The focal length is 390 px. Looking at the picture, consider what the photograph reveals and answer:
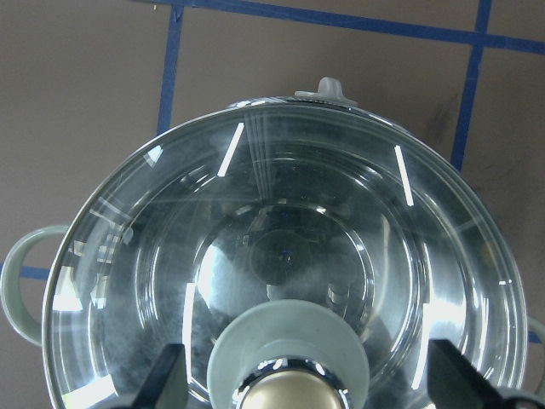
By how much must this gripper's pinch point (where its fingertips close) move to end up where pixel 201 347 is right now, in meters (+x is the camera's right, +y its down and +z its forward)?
(-0.058, 0.030, 0.084)

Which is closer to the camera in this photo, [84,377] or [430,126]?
[84,377]

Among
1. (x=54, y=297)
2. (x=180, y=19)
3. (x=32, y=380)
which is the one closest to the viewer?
(x=54, y=297)

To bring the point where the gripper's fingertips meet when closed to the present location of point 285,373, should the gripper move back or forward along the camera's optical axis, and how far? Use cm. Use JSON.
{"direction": "back", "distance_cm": 1.9}

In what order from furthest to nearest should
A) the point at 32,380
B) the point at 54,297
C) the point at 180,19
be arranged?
the point at 32,380 → the point at 180,19 → the point at 54,297

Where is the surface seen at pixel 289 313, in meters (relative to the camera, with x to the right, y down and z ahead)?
(0.005, 0.046, 0.161)

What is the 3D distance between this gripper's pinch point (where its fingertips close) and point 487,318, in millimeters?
103

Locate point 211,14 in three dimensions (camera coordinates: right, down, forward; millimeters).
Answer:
(-53, -149, 313)

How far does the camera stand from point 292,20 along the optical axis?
1.027 ft

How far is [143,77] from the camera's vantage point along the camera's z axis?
317 millimetres

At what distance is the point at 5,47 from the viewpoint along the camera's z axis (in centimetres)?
31.6

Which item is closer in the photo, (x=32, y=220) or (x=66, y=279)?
(x=66, y=279)

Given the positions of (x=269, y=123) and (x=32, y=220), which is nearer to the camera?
(x=269, y=123)

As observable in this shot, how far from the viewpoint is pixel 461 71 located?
316 mm

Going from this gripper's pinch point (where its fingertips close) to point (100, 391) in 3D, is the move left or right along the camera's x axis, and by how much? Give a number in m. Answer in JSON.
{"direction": "left", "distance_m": 0.101}

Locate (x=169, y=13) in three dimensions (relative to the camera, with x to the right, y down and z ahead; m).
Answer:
(-0.086, -0.150, 0.313)

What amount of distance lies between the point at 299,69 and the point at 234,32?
0.06m

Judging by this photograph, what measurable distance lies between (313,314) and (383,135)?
94 mm

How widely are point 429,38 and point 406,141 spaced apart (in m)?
0.17

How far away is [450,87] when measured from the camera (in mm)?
317

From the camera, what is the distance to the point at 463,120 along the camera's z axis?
0.32m

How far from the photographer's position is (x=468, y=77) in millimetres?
316

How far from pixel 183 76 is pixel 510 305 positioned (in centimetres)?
27.4

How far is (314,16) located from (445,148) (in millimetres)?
150

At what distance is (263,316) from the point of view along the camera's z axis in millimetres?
162

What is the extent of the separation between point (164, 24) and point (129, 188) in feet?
0.57

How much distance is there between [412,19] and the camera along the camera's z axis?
0.31 meters
